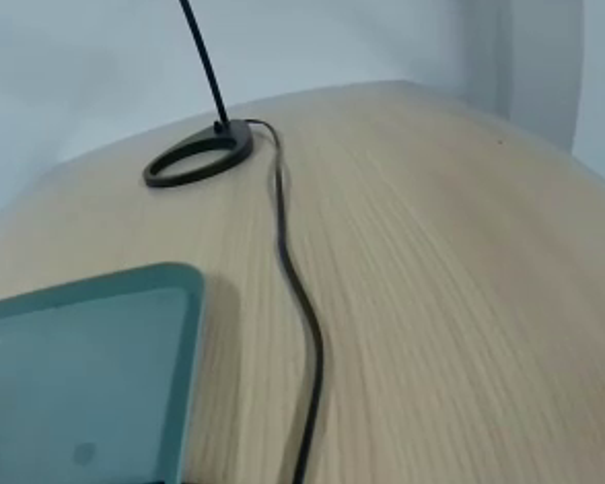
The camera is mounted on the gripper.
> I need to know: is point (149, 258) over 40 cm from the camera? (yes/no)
No
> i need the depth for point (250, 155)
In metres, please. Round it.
Around 0.39 m
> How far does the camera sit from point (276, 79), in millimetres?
Around 768 mm
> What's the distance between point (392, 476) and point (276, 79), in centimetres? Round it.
Around 83 cm
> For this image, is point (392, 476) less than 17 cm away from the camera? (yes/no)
Yes
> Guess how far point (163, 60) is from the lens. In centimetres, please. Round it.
Around 70 cm
